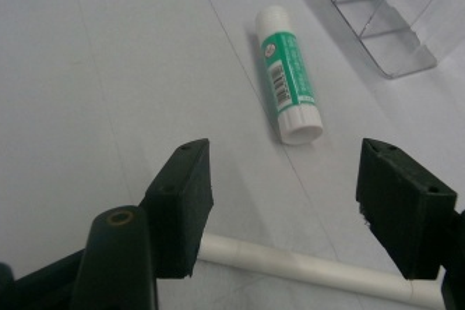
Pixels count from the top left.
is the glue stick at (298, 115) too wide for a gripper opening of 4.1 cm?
no
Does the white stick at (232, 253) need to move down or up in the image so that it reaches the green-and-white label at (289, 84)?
up
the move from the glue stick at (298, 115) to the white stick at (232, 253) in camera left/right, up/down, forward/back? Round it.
left 4 cm; down 7 cm; back 3 cm
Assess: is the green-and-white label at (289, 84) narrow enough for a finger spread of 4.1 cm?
yes
